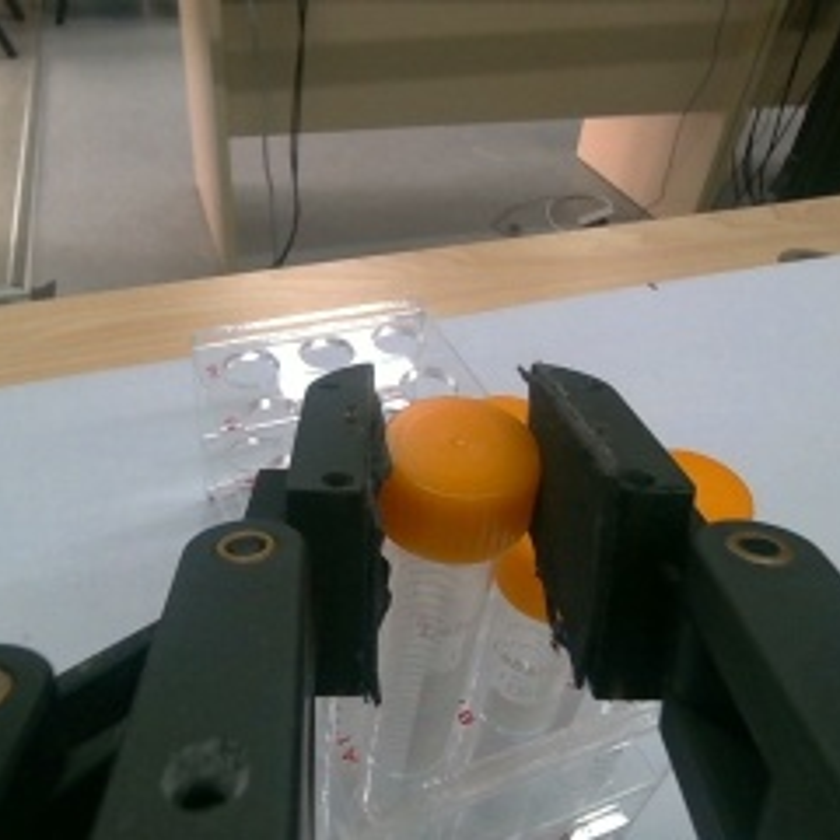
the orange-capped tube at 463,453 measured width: 1.8 cm
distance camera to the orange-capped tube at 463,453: 10.2 cm
